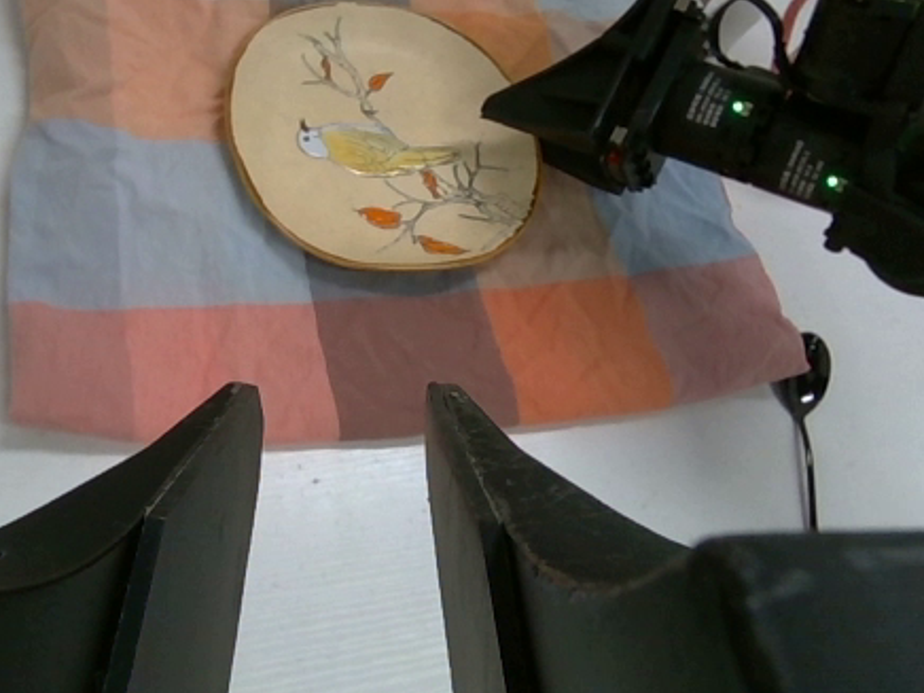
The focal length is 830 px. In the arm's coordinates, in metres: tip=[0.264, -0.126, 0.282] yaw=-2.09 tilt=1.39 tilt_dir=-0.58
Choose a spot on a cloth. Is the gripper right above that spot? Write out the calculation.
Cloth: pixel (155, 291)
Spot straight below the gripper: (187, 609)
Offset right in the image ≈ -0.031 m
Offset up in the image ≈ 0.154 m
Image right, in the arm's axes = (cos(yaw), sin(yaw)) = (cos(-2.09), sin(-2.09)) = (-0.496, -0.868)
Image up, in the arm's axes = (-sin(yaw), cos(yaw)) = (0.868, -0.496)
Move = offset right × image right + offset up × image up = -0.031 × (-0.496, -0.868) + 0.154 × (0.868, -0.496) = (0.149, -0.049) m
New position = tip + move = (0.264, -0.126) + (0.149, -0.049) = (0.413, -0.175) m
Length of the move = √(0.149² + (-0.049)²) = 0.157 m
Lined up (within 0.02 m)? 0.157 ≥ 0.02, so no
